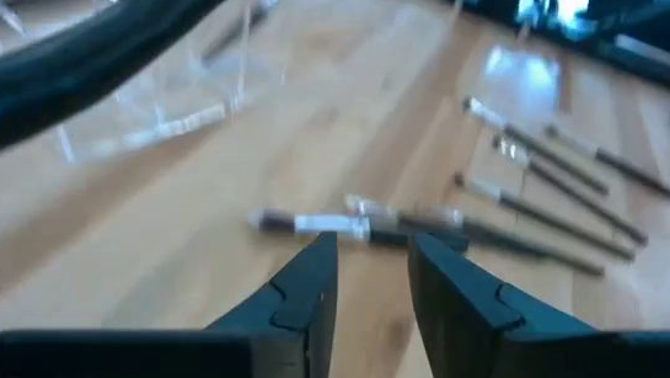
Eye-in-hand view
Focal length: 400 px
Q: How much distance separates the camera from the spot at x=194, y=314?
A: 19.4 cm
Q: Which has the larger depth value, the spot at x=665, y=216 or the spot at x=9, y=276?
A: the spot at x=665, y=216
Q: Does the camera see the spot at x=273, y=22 at a greater distance than the spot at x=91, y=253?
A: yes
Q: how far is the spot at x=194, y=314 from the spot at x=273, y=22 in real life
A: 33.4 cm
Q: If I'm looking through this camera, how far away is the spot at x=358, y=353?
A: 19.8 cm
Q: How much distance separates the camera from the spot at x=7, y=227?
A: 20.3 cm
